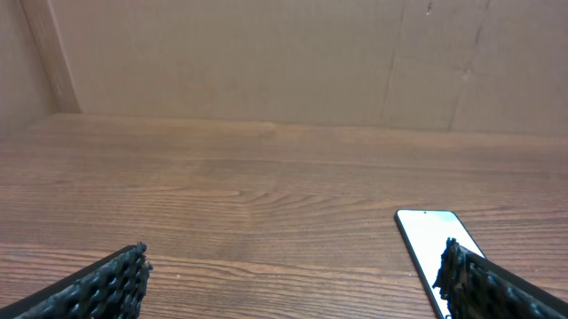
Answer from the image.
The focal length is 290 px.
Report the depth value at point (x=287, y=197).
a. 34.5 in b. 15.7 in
b
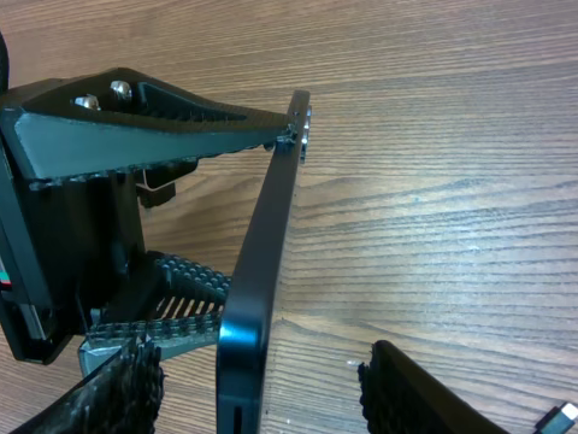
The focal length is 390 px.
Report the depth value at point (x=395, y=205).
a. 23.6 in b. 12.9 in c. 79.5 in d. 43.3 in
b
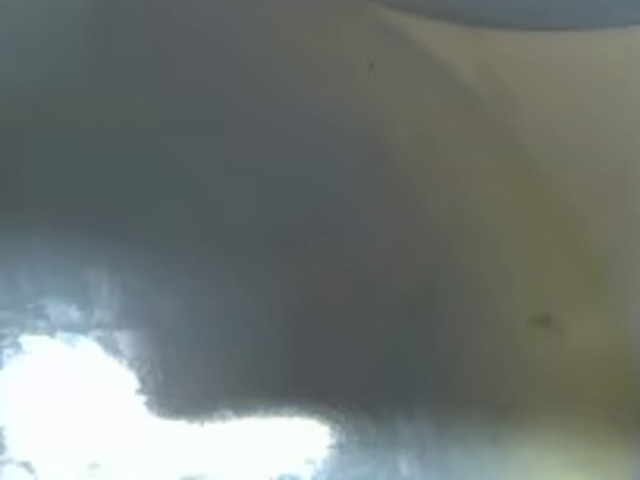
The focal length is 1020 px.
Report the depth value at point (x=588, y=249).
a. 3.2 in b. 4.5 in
a
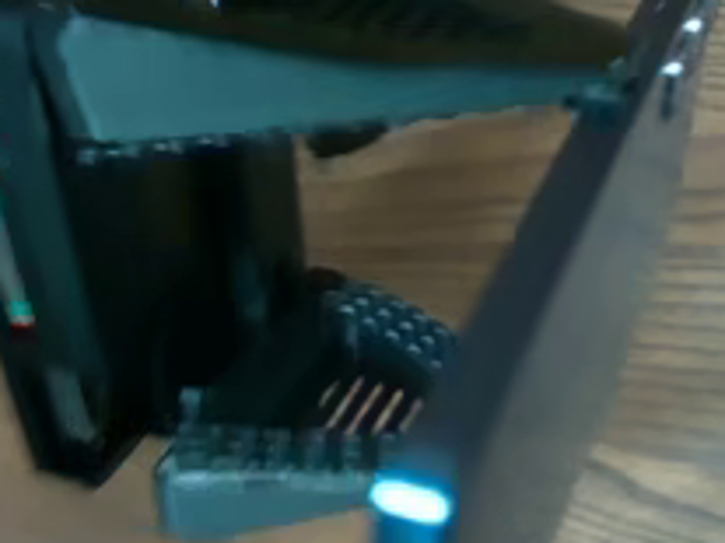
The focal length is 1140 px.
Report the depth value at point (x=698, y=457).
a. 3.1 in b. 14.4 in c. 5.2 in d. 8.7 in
b
